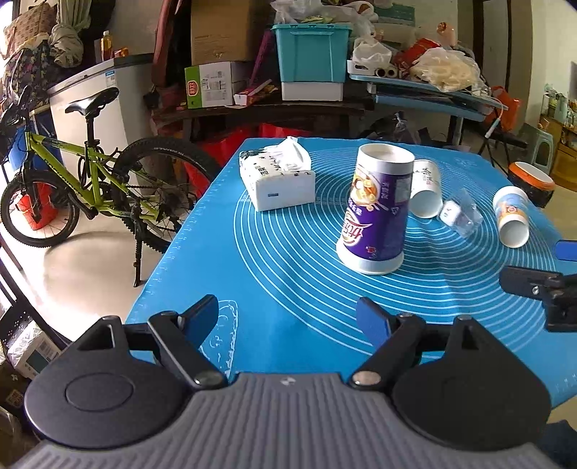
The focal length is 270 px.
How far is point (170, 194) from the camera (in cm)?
86.1
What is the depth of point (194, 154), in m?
0.731
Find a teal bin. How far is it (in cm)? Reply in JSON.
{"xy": [310, 54], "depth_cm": 96.7}
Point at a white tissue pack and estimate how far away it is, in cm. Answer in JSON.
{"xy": [278, 179], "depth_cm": 37.6}
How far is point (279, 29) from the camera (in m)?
0.894
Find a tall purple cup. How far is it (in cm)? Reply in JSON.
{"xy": [375, 213], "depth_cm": 25.6}
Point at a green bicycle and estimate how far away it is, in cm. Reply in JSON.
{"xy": [90, 173], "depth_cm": 78.4}
